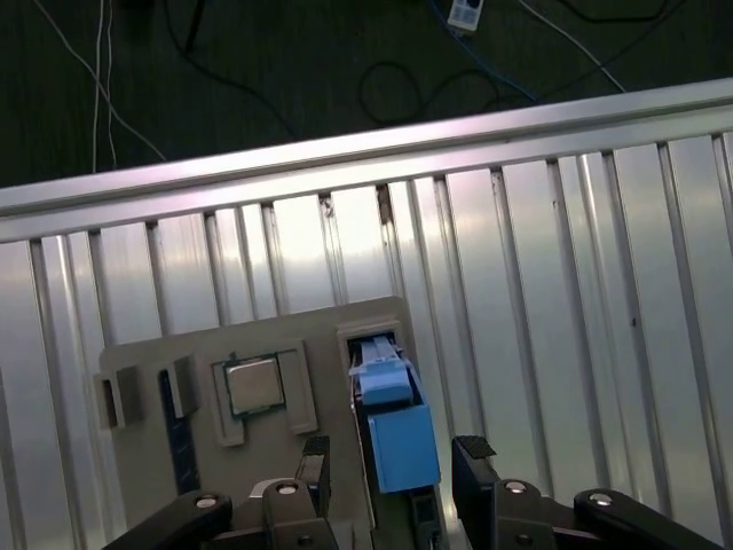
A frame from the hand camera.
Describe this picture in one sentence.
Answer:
A black two-fingered gripper reaches over a grey board with fitted parts, lying on a ribbed metal surface above a dark floor with cables.
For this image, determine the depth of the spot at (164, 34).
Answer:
115.2 cm
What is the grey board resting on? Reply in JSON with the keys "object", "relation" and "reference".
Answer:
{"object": "grey board", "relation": "on", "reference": "ribbed metal surface"}
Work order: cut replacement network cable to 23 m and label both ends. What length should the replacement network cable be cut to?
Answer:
23 m
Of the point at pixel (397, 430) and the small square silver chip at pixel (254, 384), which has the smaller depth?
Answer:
the point at pixel (397, 430)
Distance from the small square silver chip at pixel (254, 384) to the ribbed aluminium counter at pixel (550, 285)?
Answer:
21.0 cm
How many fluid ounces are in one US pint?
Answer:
16 fluid ounces
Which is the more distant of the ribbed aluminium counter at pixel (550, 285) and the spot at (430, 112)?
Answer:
the spot at (430, 112)
